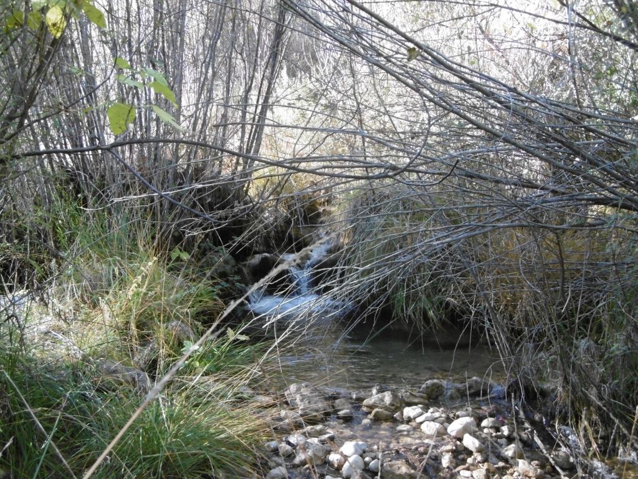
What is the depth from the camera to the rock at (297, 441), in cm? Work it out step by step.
Edges: (285, 440), (306, 440)
Actual size across the view ≈ 12.1 cm
Size in pixels = 306 - 285 = 21 px
Focal length ≈ 600 px
Depth = focal length · actual size / size in pixels = 600 · 12.1 / 21 = 345.7 cm
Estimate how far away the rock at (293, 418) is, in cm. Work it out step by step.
Edges: (280, 418), (301, 418)
Actual size across the view ≈ 13.0 cm
Size in pixels = 301 - 280 = 21 px
Depth = focal length · actual size / size in pixels = 600 · 13.0 / 21 = 371.4 cm
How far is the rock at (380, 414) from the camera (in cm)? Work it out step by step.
Edges: (369, 414), (394, 415)
Actual size across the view ≈ 16.3 cm
Size in pixels = √((394 - 369)² + (415 - 414)²) = 25 px
Depth = focal length · actual size / size in pixels = 600 · 16.3 / 25 = 391.2 cm
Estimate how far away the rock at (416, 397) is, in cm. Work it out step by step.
Edges: (400, 397), (427, 398)
Actual size across the view ≈ 19.1 cm
Size in pixels = √((427 - 400)² + (398 - 397)²) = 27 px
Depth = focal length · actual size / size in pixels = 600 · 19.1 / 27 = 424.4 cm
